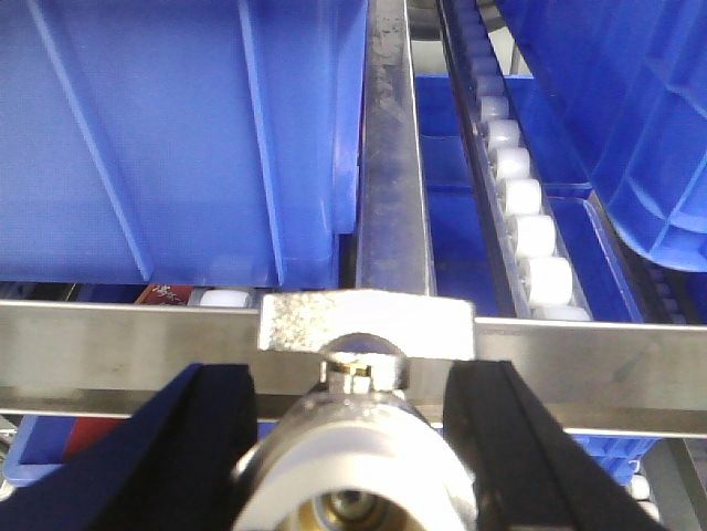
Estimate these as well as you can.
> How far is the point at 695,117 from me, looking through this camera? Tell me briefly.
The camera is separated from the point at 695,117 by 9.9 in.
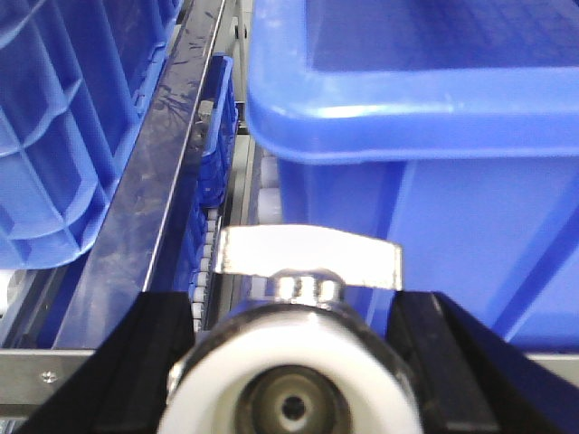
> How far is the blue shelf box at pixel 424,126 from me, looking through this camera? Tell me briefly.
The camera is separated from the blue shelf box at pixel 424,126 by 4.9 in.
